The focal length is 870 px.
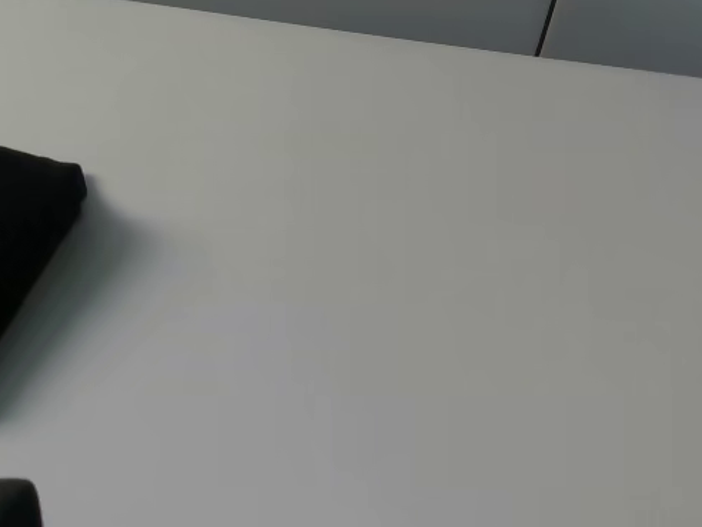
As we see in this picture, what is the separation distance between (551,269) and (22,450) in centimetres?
30.1

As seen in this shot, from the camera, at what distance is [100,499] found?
38.3cm

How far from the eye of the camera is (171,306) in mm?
453

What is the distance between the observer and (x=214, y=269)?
0.47 m

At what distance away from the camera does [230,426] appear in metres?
0.42

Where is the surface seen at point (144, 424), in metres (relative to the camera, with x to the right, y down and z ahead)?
(-0.097, 0.076, 0.409)

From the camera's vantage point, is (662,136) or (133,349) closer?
(133,349)

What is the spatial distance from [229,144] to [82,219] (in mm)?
103

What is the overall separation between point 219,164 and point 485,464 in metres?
0.24

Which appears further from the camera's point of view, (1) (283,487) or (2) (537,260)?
(2) (537,260)

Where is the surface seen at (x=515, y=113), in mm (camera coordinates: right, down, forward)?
(112, -102, 596)

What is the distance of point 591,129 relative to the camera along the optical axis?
0.60 meters

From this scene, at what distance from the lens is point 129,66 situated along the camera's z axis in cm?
56.8

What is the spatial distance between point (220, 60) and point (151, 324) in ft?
0.72

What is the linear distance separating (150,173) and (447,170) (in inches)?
7.18

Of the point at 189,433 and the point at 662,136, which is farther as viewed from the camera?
the point at 662,136

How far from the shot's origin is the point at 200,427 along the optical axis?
0.41 m

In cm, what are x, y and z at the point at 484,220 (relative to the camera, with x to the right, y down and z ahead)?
(8.1, -2.6, 52.7)

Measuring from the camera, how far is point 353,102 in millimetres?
579

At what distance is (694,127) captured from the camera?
2.013 feet
